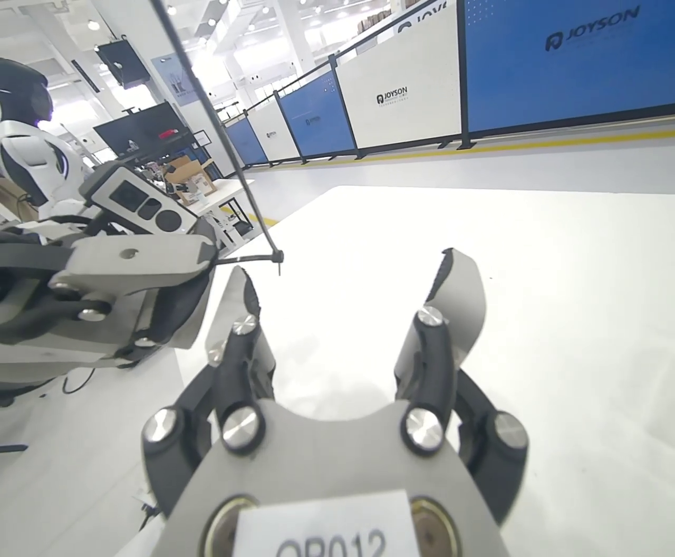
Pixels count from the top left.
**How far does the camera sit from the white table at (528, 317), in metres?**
0.248 metres

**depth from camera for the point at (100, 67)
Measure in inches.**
129.7 inches

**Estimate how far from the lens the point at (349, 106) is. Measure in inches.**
113.6 inches

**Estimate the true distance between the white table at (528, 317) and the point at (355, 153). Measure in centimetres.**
341.2 centimetres

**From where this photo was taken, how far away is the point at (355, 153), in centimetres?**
327.4 centimetres

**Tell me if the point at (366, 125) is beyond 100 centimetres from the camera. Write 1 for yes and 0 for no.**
1

